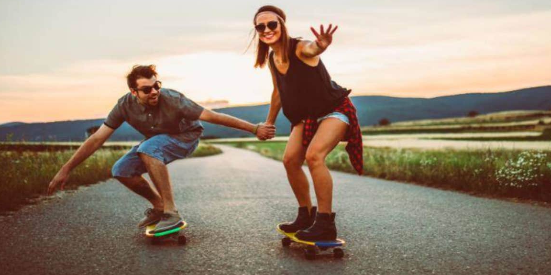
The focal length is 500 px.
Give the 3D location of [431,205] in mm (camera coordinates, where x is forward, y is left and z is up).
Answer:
(7006, -2197, -965)

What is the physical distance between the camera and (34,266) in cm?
364

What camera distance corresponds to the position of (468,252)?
13.3ft

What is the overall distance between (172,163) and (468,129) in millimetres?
31549

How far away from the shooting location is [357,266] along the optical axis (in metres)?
3.64

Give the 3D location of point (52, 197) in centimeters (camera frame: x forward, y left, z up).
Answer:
(797, 359, -96)

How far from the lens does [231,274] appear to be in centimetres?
342

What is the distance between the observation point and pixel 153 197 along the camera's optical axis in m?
5.28

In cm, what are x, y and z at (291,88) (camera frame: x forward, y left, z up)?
(416, -13, 41)

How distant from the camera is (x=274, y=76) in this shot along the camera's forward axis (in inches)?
178

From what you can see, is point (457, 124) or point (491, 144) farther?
point (457, 124)

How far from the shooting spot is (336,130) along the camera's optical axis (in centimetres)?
413

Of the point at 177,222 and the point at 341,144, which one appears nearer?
the point at 177,222

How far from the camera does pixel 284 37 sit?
163 inches

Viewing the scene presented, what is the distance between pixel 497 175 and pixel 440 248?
5.22 metres

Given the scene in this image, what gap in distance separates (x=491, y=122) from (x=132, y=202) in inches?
1908

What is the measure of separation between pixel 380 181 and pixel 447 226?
6297mm

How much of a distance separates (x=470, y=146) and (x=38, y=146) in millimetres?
13514

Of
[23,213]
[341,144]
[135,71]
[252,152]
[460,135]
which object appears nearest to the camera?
[135,71]

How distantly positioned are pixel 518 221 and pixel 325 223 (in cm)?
285

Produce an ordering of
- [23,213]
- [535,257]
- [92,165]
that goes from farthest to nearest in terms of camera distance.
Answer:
[92,165] > [23,213] > [535,257]

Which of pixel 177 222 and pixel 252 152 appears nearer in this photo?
pixel 177 222

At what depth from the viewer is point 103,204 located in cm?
727
